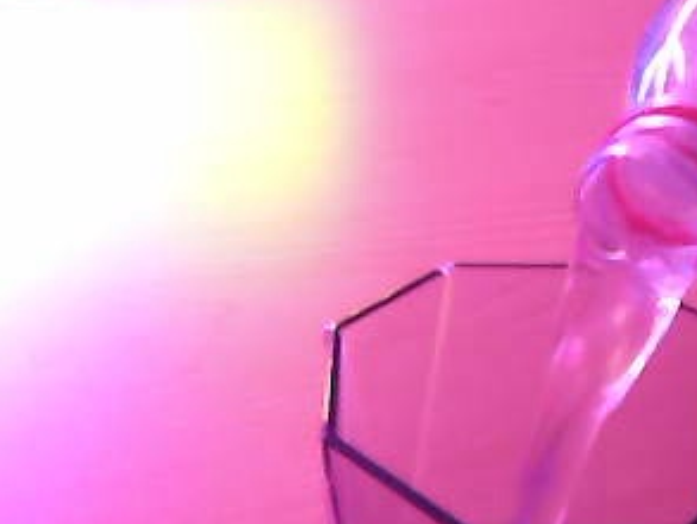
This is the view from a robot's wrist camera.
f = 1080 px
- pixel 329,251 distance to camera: 0.421m
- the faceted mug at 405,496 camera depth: 0.161m
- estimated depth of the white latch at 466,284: White latch not found
